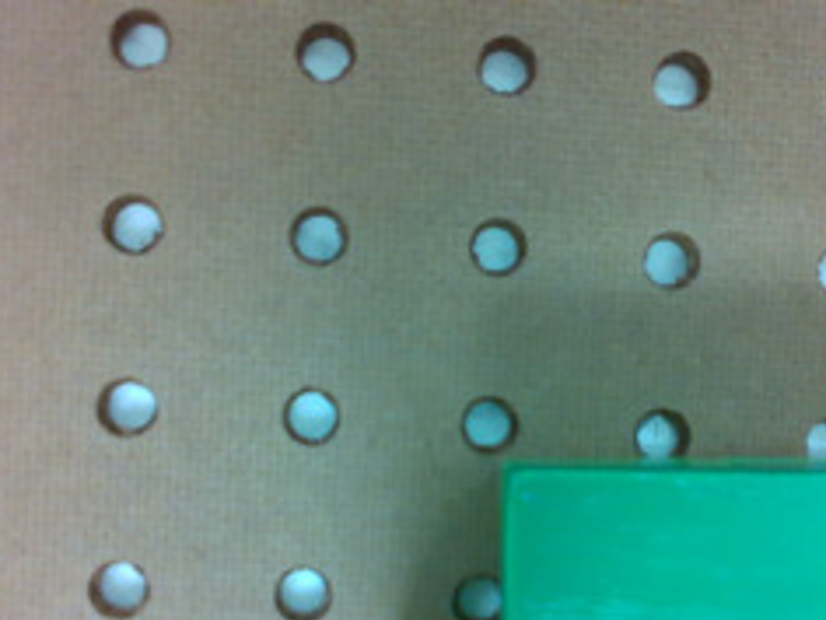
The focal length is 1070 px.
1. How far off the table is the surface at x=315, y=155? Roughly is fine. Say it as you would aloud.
zero centimetres
